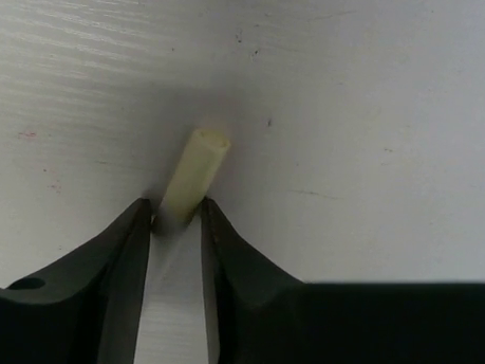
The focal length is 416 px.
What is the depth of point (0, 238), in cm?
15.9
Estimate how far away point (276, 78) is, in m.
0.122
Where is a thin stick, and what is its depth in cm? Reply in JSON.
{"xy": [197, 176], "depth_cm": 13.5}
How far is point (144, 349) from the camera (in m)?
0.195
